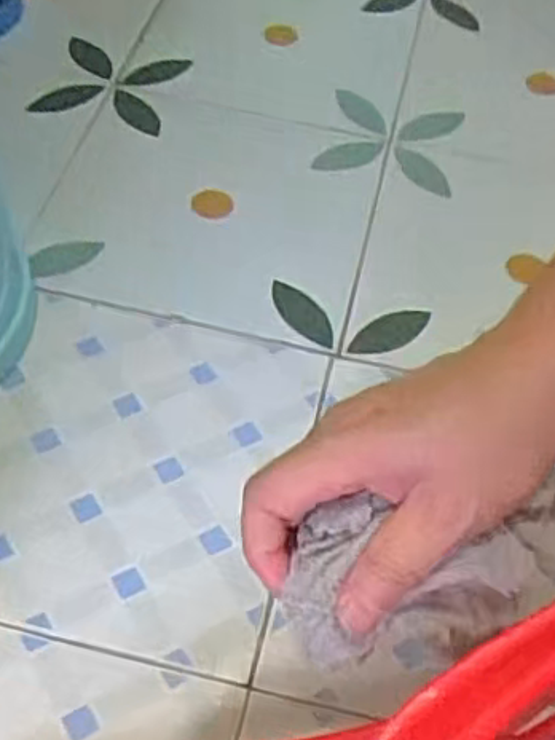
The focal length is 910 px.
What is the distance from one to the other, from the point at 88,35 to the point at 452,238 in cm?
51.5

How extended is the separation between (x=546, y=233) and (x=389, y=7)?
420 mm

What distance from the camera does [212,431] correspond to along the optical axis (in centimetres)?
72.8

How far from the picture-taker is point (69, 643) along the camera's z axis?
602mm

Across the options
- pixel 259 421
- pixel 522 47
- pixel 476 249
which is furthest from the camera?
pixel 522 47

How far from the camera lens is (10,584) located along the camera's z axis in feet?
2.050

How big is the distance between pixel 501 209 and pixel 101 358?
426 mm

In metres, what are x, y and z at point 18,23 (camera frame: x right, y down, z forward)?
(-0.298, -0.395, 1.070)

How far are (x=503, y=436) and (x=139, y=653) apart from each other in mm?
367

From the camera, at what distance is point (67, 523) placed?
0.659 meters

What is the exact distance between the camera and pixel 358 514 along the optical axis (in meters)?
0.338

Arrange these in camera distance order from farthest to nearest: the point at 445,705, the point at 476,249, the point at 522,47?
the point at 522,47
the point at 476,249
the point at 445,705

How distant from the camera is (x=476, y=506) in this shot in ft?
1.047

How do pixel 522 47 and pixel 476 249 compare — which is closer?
pixel 476 249

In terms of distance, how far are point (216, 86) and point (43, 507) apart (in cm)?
55.7

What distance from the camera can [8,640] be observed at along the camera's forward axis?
23.60 inches

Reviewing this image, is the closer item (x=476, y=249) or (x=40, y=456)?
(x=40, y=456)

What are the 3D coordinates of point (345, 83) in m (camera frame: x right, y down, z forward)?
(0.079, -0.338, 1.121)

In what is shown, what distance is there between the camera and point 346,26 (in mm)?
1168

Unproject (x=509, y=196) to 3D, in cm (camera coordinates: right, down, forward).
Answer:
(22.6, -16.7, 91.8)

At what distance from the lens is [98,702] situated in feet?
1.898

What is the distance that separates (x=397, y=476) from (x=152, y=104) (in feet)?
2.515
